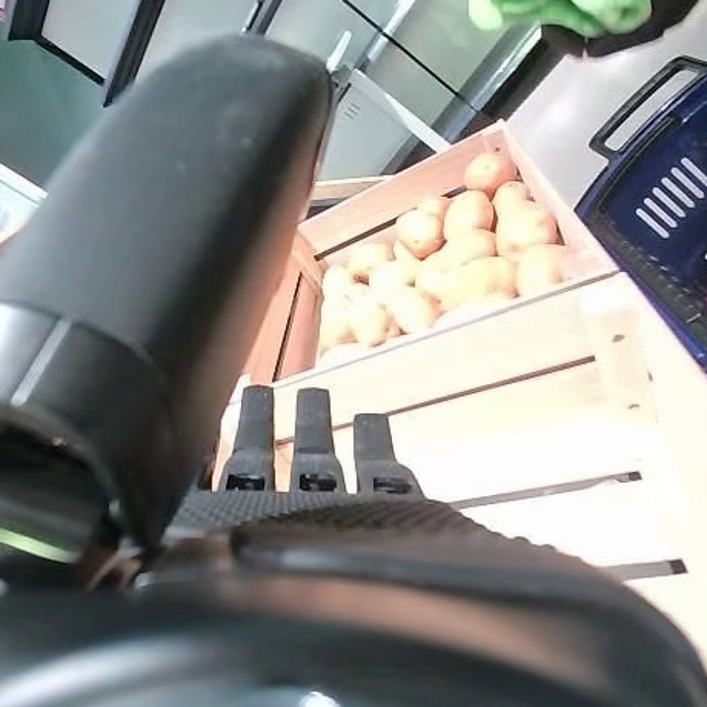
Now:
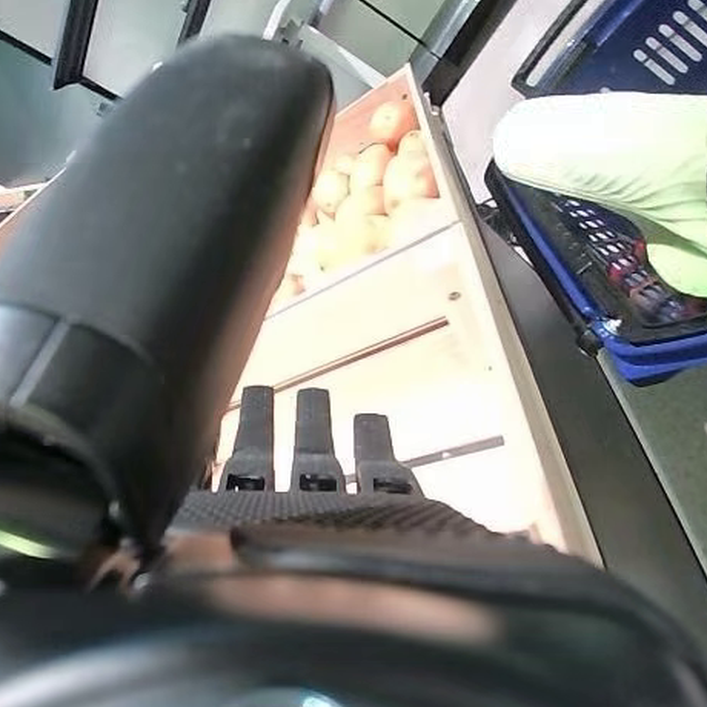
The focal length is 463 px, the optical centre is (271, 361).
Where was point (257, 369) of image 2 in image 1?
[375, 389]
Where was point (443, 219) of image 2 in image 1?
[598, 265]
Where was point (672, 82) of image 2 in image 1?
out of view
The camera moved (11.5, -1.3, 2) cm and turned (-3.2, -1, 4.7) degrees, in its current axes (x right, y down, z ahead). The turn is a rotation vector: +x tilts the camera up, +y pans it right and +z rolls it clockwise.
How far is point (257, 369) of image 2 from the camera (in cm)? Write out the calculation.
In image 1: (375, 389)
Lens distortion: small
Without the rotation = (375, 389) rotated by (3.2, 1, -4.7) degrees = (384, 354)
Shift in x = 384 - 257 = 127 px
Pixels from centre = 384 - 271 = 113 px
Depth = (focal length * move right - pixels from centre * move ahead) / shift = (463 * 11.5 - 113 * 2) / 127 = (5324.5 - 226) / 127 = 5098.5 / 127 = 40.1 cm
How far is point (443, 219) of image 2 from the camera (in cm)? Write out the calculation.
In image 1: (598, 265)
Lens distortion: small
Without the rotation = (598, 265) rotated by (3.2, 1, -4.7) degrees = (605, 209)
Shift in x = 605 - 443 = 162 px
Pixels from centre = 605 - 271 = 334 px
Depth = (focal length * move right - pixels from centre * move ahead) / shift = (463 * 11.5 - 334 * 2) / 162 = (5324.5 - 668) / 162 = 4656.5 / 162 = 28.7 cm
